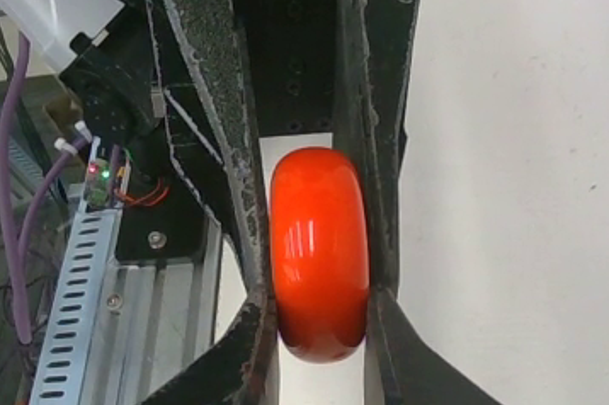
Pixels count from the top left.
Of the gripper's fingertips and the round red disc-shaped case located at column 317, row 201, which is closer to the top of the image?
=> the round red disc-shaped case located at column 317, row 201
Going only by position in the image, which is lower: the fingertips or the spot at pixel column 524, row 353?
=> the spot at pixel column 524, row 353
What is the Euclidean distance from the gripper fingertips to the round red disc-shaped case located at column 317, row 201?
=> approx 2.7 centimetres
